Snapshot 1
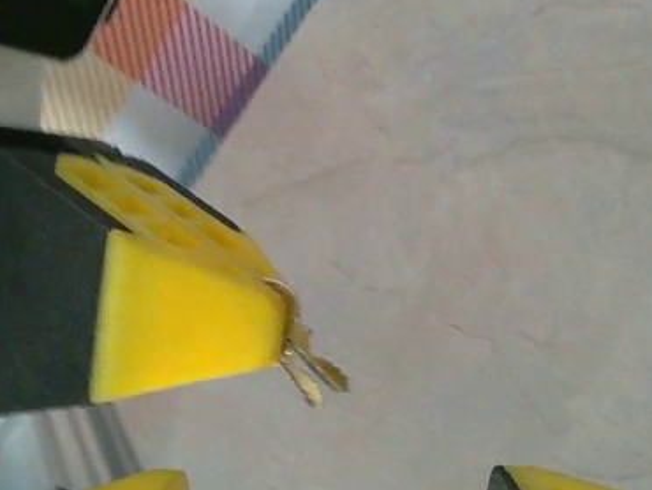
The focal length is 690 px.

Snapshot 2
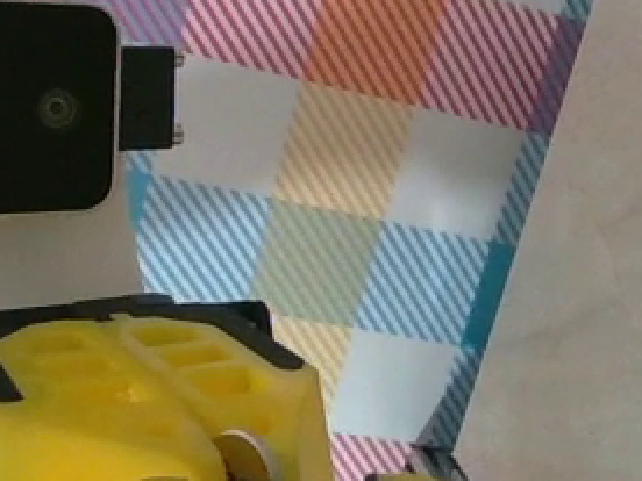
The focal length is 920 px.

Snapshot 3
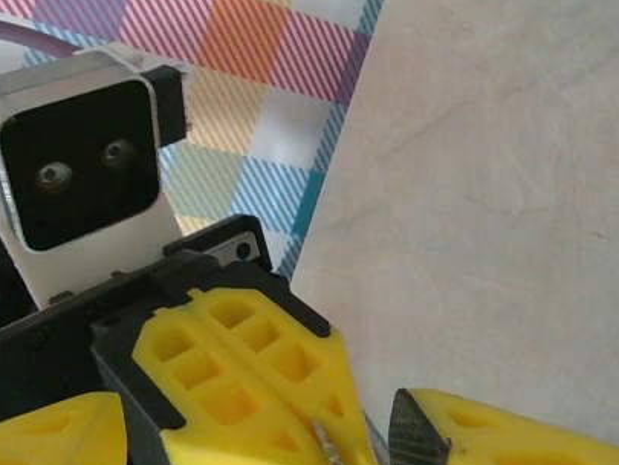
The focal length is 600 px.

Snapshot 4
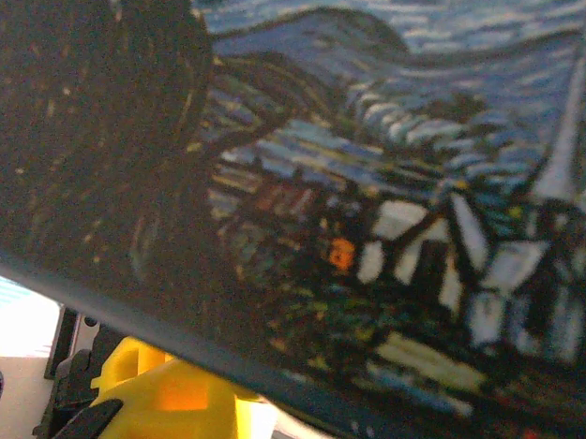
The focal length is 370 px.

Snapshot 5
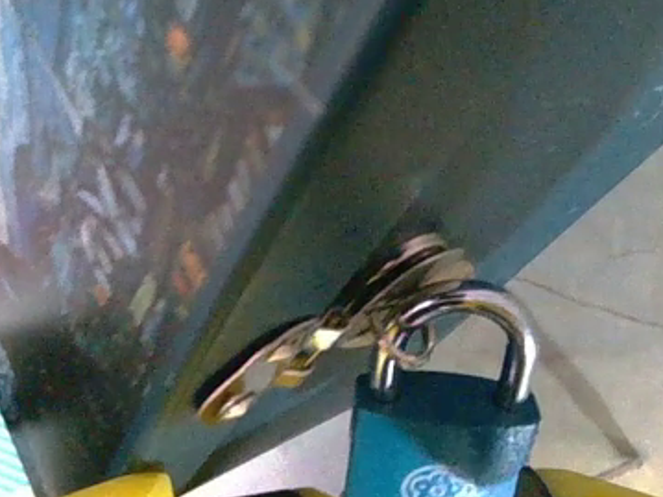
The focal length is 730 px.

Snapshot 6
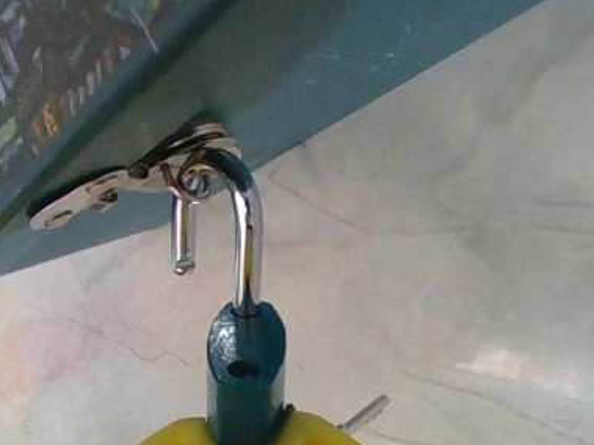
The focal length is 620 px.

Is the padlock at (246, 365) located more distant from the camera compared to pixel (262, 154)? no
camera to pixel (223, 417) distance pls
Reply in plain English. Looks like 0.080 meters.
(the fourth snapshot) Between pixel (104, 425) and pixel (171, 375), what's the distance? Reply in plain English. About 0.014 meters, straight-line.
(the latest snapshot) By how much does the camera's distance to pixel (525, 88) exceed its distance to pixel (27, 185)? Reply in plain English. My estimate is 0.026 meters.
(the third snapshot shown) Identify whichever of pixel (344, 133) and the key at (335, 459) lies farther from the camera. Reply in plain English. Pixel (344, 133) is farther.
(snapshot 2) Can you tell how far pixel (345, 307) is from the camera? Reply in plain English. That's 0.699 meters.
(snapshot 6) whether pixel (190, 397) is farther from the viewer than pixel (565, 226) yes
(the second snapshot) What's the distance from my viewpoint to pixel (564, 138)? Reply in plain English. It's roughly 0.603 meters from the lens.
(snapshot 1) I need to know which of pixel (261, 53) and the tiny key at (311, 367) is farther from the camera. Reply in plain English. Pixel (261, 53) is more distant.
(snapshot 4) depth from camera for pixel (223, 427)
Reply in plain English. Estimated at 0.058 meters.
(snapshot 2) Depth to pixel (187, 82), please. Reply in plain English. Its depth is about 0.624 meters.
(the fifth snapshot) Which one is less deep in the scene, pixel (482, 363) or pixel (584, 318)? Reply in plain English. Looks like pixel (584, 318).
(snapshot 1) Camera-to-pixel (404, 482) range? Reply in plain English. Somewhere near 0.357 meters.
